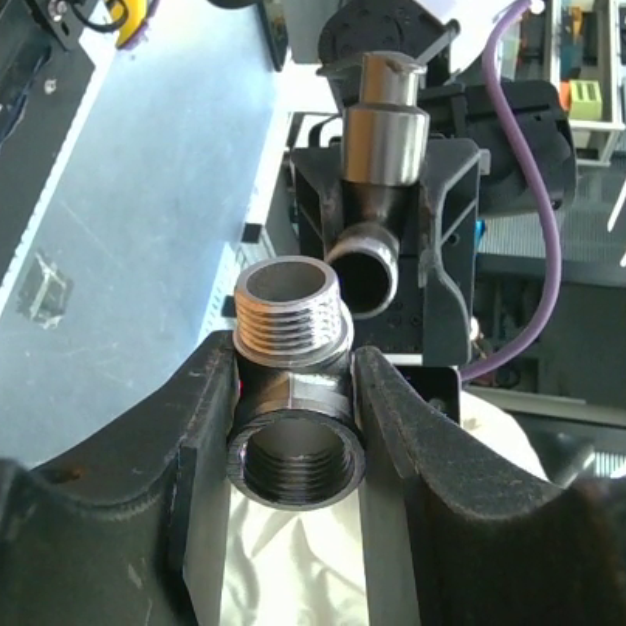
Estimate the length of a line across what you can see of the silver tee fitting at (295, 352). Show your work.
Actual size ≈ 4.7 cm
Edge pixels: (295, 257), (295, 509)
Size in the image = 509 - 257 = 252 px
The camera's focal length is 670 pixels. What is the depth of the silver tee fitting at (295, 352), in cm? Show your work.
Distance from the camera = focal length × actual size / size in the image = 670 × 4.7 / 252 = 12.5 cm
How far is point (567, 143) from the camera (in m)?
0.342
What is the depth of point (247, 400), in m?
0.121
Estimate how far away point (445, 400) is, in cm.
31.7
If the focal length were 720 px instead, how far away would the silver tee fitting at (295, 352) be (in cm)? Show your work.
Distance from the camera = focal length × actual size / size in the image = 720 × 4.7 / 252 = 13.4 cm
